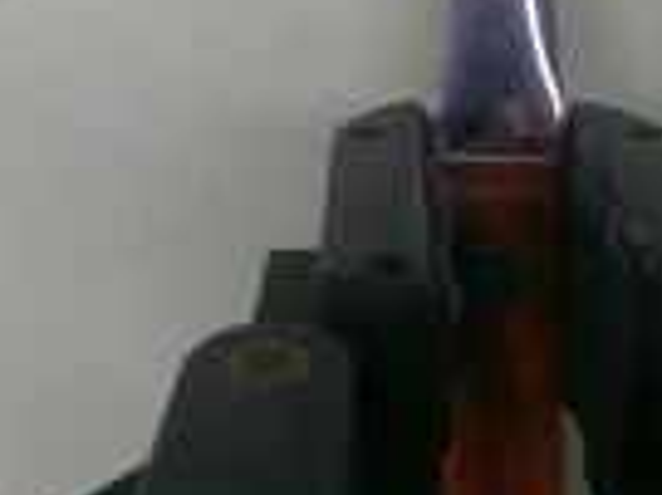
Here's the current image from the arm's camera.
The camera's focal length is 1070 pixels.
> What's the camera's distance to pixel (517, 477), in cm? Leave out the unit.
9.3
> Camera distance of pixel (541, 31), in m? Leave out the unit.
0.092
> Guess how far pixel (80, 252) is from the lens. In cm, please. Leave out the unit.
12.7
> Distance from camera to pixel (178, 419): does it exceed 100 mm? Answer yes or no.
no
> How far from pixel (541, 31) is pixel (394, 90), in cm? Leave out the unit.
2.5
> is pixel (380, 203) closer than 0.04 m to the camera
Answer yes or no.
no
